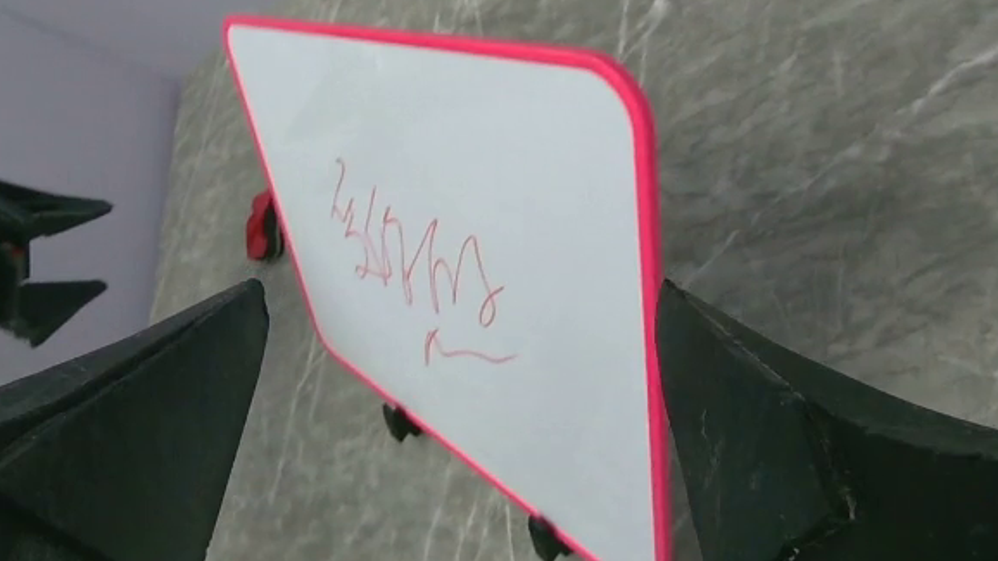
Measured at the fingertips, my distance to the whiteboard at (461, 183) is 16.3 cm.
